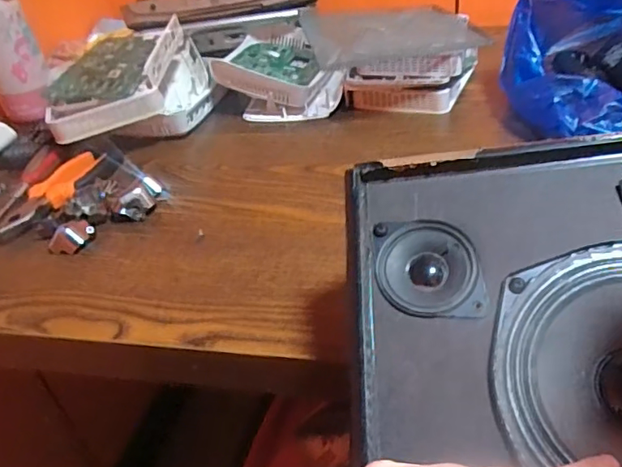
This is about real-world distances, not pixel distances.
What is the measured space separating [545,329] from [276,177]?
33.2cm

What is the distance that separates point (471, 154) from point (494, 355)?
0.106 metres

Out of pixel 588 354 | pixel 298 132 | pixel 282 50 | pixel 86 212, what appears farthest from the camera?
pixel 282 50

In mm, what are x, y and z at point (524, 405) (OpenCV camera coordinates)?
(94, 76, 237)

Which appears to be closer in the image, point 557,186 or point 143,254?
point 557,186

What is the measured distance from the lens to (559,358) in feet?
0.802

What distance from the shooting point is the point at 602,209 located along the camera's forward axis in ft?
0.869

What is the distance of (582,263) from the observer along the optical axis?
0.256m

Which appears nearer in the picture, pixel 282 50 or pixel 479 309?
pixel 479 309

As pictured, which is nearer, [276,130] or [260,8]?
[276,130]

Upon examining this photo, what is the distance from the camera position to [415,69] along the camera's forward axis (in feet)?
1.883

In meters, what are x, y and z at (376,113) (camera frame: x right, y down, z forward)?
(0.076, -0.138, 0.622)

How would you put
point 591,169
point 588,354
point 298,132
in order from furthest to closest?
point 298,132 > point 591,169 > point 588,354

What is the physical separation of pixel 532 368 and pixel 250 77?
0.465 meters

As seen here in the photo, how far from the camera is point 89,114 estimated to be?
1.812 feet

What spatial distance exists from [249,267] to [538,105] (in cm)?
30.4

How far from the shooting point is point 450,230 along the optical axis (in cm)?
27.9

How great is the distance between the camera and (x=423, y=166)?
292 millimetres

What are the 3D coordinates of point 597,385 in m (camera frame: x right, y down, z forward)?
(0.132, 0.070, 0.245)

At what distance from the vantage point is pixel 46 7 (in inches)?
31.16

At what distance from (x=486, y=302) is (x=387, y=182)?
0.084 metres

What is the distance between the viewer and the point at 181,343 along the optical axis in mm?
375

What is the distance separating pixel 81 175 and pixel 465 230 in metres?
0.403
